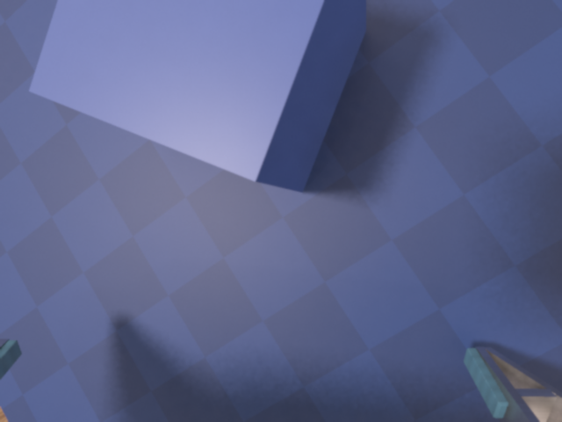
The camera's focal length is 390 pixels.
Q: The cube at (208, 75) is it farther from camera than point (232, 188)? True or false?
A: false
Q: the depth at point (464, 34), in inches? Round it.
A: 4 inches
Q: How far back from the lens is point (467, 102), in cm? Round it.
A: 10 centimetres
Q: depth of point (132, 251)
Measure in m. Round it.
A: 0.12 metres
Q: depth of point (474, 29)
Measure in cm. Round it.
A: 10 centimetres
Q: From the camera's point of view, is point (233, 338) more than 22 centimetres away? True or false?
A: false
